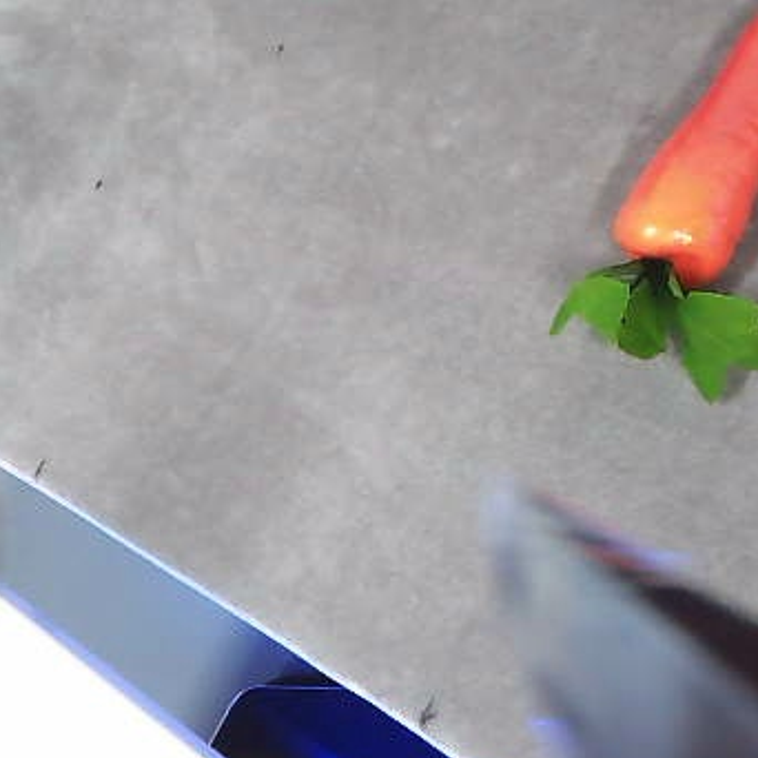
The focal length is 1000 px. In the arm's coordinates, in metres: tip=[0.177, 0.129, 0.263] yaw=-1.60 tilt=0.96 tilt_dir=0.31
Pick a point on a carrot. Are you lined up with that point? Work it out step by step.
Carrot: at (685, 211)
Where the gripper would land if it went straight down: (559, 736)
Error right in the picture ≈ 0.073 m
Error up in the picture ≈ 0.164 m
Picture right, in the arm's axes = (cos(yaw), sin(yaw)) = (cos(-1.60), sin(-1.60)) = (-0.029, -1.000)
Picture up, in the arm's axes = (-sin(yaw), cos(yaw)) = (1.000, -0.029)
Move = error right · picture right + error up · picture up = 0.073 · (-0.029, -1.000) + 0.164 · (1.000, -0.029) = (0.162, -0.078) m
Target = tip + move = (0.177, 0.129) + (0.162, -0.078) = (0.339, 0.051) m
Distance to move = √(0.162² + (-0.078)²) = 0.180 m
Lined up (within 0.02 m)? 0.180 ≥ 0.02, so no
